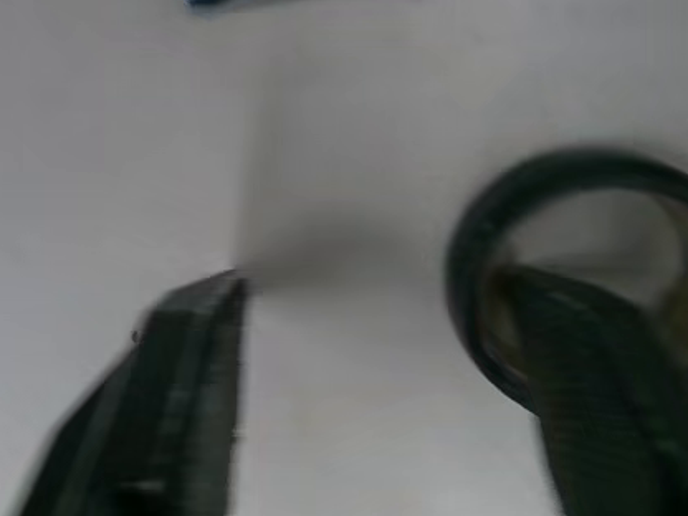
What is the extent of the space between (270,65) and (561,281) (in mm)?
52

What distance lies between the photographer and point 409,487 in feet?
0.349

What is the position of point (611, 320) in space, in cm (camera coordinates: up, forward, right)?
(-0.7, 7.9, 3.2)

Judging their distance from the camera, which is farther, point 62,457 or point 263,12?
point 263,12

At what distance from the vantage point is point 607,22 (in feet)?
0.296

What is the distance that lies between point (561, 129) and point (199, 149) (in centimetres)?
5.3

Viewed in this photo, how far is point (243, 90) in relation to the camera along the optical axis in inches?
3.62

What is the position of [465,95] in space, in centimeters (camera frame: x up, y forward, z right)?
(2.3, 9.3, 1.7)

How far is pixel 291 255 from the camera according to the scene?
0.100 meters

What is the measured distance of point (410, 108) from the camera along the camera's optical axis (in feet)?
0.307

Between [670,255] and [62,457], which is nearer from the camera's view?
[62,457]

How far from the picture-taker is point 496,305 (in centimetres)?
10.3

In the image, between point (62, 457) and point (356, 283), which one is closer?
point (62, 457)

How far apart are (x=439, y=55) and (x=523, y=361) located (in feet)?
0.156

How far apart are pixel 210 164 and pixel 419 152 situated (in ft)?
0.101

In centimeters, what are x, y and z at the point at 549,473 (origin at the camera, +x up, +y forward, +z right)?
(-3.0, 9.1, 2.8)

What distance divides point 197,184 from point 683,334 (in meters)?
0.079

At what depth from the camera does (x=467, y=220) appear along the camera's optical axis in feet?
0.327

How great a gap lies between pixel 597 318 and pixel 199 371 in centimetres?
4.8

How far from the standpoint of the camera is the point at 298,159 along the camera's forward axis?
0.314 ft

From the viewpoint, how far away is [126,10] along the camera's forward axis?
0.286 feet
